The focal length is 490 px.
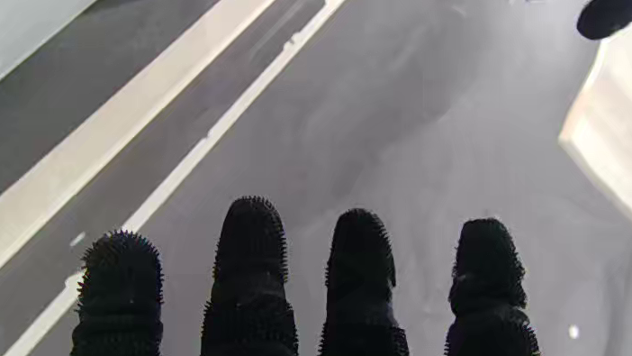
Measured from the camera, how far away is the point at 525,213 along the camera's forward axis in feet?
2.39

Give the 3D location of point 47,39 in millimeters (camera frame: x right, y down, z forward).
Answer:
(-237, -123, 457)

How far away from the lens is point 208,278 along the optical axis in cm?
48.9

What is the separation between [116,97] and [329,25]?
0.28m

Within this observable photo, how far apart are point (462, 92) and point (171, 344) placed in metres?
0.52

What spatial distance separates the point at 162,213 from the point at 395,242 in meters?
0.28

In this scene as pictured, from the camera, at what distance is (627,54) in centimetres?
100.2

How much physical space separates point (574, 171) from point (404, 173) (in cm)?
37.3

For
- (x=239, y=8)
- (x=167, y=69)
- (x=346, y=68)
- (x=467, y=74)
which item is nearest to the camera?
(x=167, y=69)

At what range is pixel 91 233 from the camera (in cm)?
45.0

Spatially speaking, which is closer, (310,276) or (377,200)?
(310,276)

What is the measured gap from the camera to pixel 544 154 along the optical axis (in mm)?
785

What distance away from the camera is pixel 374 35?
0.67m

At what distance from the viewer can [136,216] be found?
18.62 inches

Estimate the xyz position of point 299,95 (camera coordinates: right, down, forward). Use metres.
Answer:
(-0.018, -0.098, 0.589)

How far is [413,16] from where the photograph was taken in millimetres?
712

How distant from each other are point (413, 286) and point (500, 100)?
0.35 meters

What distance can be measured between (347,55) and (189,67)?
0.21 metres

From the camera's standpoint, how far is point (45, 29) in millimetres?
441

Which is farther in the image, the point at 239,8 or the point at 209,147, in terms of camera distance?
the point at 239,8

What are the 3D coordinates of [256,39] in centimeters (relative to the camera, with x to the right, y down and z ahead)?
(-6.8, -16.0, 57.7)

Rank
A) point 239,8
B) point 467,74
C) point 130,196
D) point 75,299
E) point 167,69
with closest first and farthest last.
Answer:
point 75,299, point 130,196, point 167,69, point 239,8, point 467,74

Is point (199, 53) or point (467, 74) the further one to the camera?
point (467, 74)
